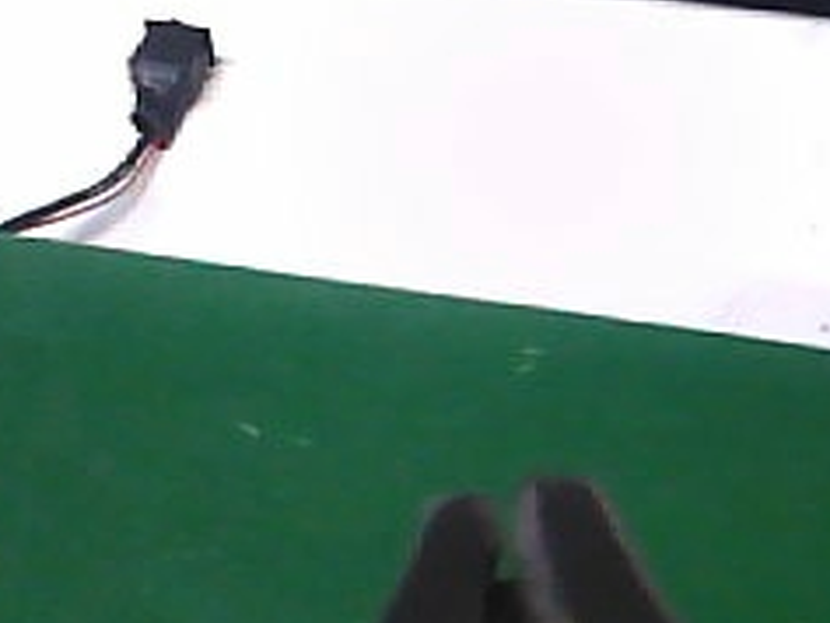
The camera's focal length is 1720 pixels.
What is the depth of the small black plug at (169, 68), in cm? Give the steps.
Real size ≈ 3.7 cm
Edge pixels: (137, 132), (191, 25)
Size in the image = √((191 − 137)² + (132 − 25)²) = 120 px
Distance from the camera = focal length × real size ÷ size in the image = 1720 × 3.7 ÷ 120 = 53.0 cm
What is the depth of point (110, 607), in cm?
32.8
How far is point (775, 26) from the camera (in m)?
0.526
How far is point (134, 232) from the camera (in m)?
0.478
